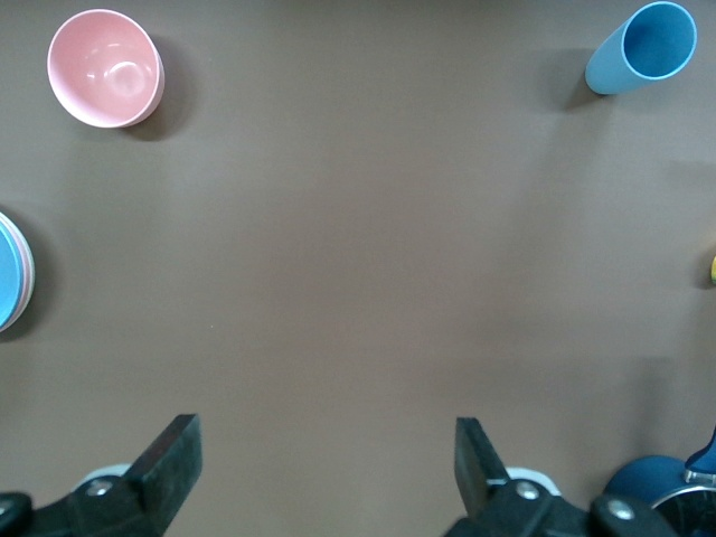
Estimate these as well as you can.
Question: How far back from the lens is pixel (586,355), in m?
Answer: About 0.605 meters

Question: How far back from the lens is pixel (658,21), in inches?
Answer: About 19.6 inches

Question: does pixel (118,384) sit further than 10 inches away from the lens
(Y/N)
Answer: Y

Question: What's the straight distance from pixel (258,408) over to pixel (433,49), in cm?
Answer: About 54.8 centimeters

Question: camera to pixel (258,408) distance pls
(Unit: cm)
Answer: About 62.4 centimeters

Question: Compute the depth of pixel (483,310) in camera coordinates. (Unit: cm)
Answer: About 60.0 centimeters

